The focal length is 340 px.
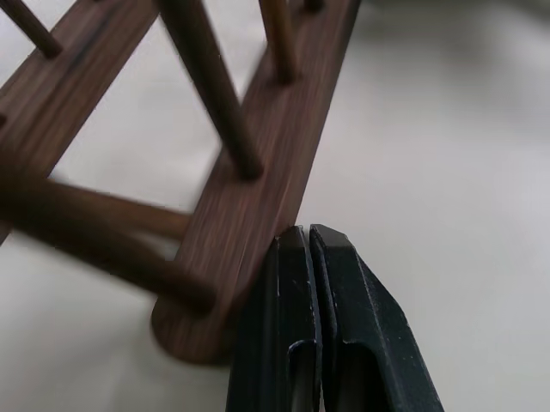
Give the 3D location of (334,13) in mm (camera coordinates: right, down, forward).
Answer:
(22, -76, 131)

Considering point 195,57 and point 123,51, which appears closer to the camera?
point 195,57

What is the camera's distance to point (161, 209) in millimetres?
109

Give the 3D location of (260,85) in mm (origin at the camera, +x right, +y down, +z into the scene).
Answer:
(-6, -44, 120)

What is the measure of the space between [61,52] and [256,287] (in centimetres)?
15.9

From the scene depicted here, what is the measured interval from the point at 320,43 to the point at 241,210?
73mm

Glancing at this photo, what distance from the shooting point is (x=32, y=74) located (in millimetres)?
155

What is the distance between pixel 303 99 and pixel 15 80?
0.14 meters

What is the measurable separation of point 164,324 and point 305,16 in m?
0.12

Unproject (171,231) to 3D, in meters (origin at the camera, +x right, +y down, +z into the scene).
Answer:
(-0.032, 0.007, 0.103)

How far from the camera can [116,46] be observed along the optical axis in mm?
161

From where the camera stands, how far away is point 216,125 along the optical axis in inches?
3.11

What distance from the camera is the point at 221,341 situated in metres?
0.08

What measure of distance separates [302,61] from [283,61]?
1.2 cm

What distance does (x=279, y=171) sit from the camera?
10.0 cm

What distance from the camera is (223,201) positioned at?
0.10m

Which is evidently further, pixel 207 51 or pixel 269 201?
pixel 269 201

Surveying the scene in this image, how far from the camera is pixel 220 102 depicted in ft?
0.24

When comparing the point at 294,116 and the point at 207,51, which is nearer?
the point at 207,51

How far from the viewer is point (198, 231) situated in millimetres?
95

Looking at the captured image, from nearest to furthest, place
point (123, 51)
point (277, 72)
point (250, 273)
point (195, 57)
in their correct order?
point (195, 57)
point (250, 273)
point (277, 72)
point (123, 51)

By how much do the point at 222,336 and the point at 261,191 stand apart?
40mm

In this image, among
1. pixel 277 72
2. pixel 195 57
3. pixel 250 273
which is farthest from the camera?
pixel 277 72
